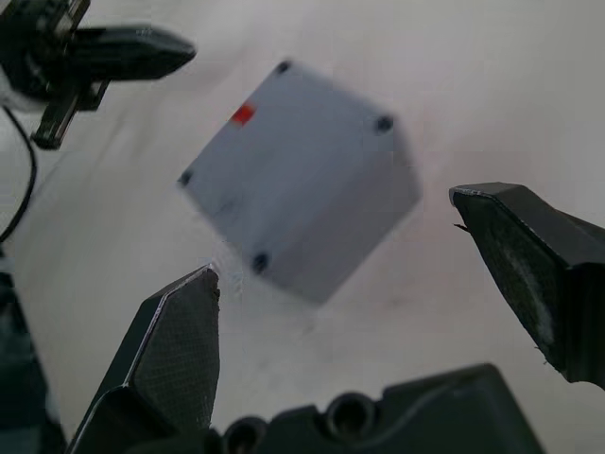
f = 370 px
How broad is the lid?
Answer:
93 mm
